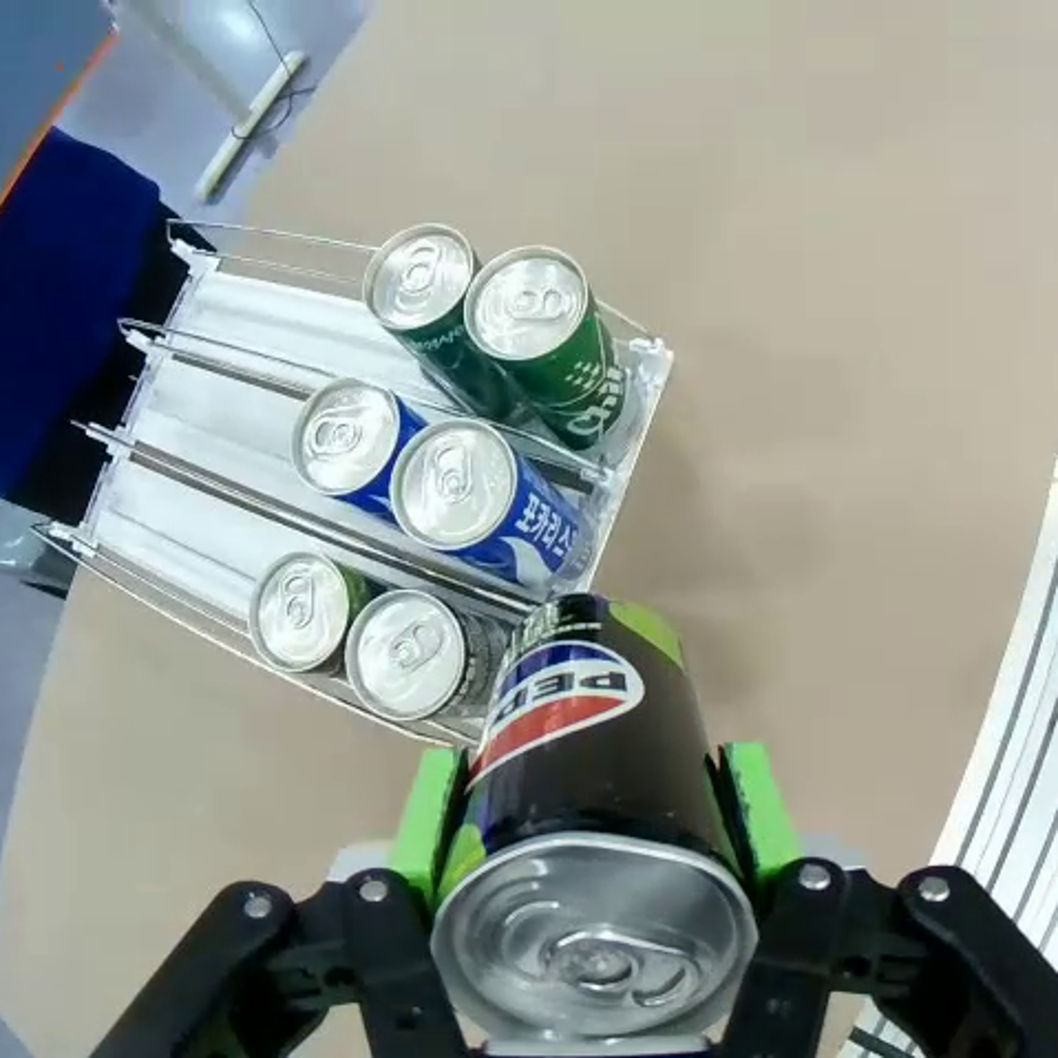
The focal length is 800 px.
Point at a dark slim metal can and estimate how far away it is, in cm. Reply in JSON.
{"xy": [597, 917], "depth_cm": 11.2}
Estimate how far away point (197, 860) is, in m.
0.442
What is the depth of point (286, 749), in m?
0.444
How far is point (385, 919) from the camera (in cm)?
10.6
